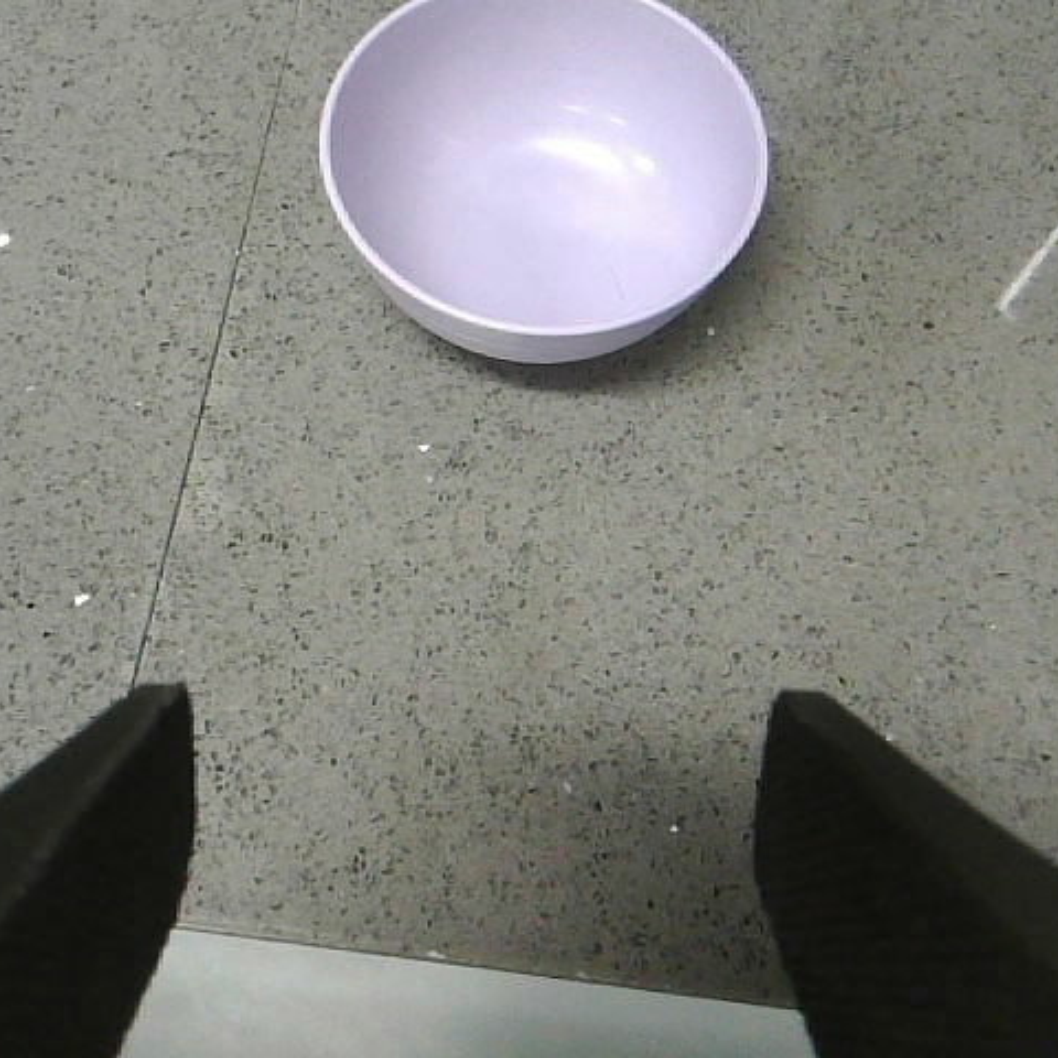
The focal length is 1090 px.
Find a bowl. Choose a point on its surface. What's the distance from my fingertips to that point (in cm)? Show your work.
Where the fingertips would meet: pixel (486, 765), depth ≈ 12.0 cm
Bowl: pixel (543, 166), depth ≈ 37.8 cm
Ahead = object depth - fingertip depth = 37.8 - 12.0 = 25.8 cm
Right of the fingertips ≈ 2.0 cm
Down from the fingertips ≈ -14.3 cm
Total distance = √(ahead² + right² + down²) = √(25.8² + 2.0² + (-14.3)²) = 29.6 cm
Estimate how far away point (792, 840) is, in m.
0.11
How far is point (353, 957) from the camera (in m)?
0.29
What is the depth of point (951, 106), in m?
0.41
